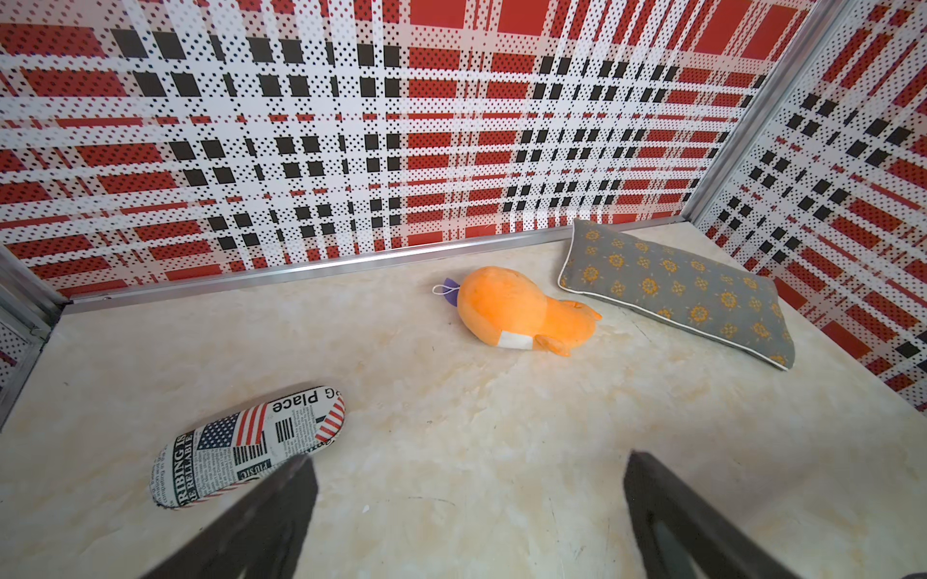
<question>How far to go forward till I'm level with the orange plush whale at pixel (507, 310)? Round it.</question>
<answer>0.28m</answer>
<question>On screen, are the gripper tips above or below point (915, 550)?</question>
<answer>Above</answer>
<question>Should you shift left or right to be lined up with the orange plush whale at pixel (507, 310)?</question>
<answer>Right</answer>
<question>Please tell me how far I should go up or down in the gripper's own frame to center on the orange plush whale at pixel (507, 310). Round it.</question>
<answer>Down: 0.12m</answer>
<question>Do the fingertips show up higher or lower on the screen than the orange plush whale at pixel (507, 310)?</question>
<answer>Lower</answer>
